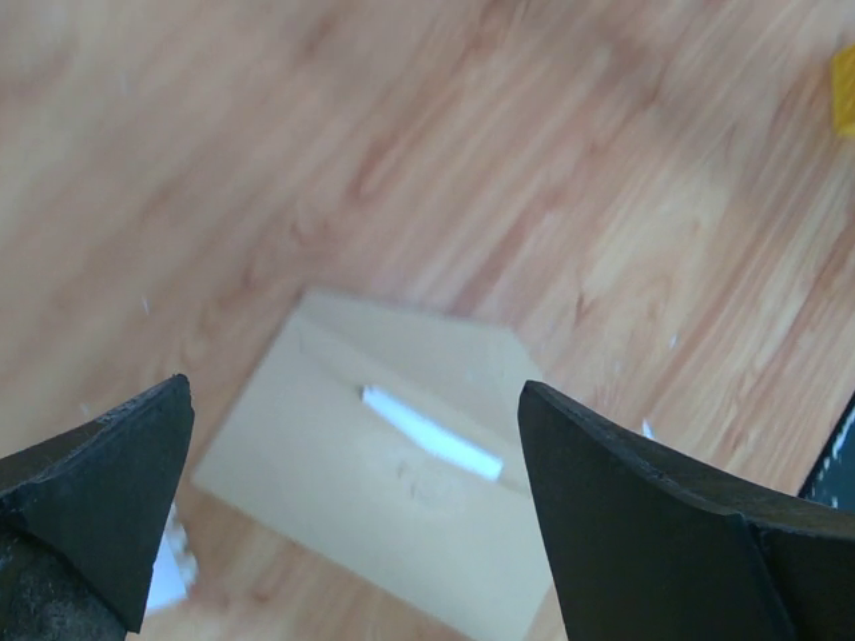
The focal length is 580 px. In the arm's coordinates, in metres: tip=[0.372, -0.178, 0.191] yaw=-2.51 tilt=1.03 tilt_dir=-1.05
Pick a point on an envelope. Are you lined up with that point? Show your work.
Envelope: at (398, 494)
Spot straight below the gripper: (299, 396)
Error right in the image: about 0.059 m
Error up in the image: about -0.057 m
Image right, in the arm's axes = (cos(yaw), sin(yaw)) = (cos(-2.51), sin(-2.51)) = (-0.807, -0.590)
Image up, in the arm's axes = (-sin(yaw), cos(yaw)) = (0.590, -0.807)
Move = error right * image right + error up * image up = 0.059 * (-0.807, -0.590) + (-0.057) * (0.590, -0.807) = (-0.081, 0.011) m
Goal = tip + move = (0.372, -0.178) + (-0.081, 0.011) = (0.291, -0.167) m
Length of the move = sqrt((-0.081)^2 + 0.011^2) = 0.082 m
Lined up (within 0.02 m)? 0.082 >= 0.02, so no
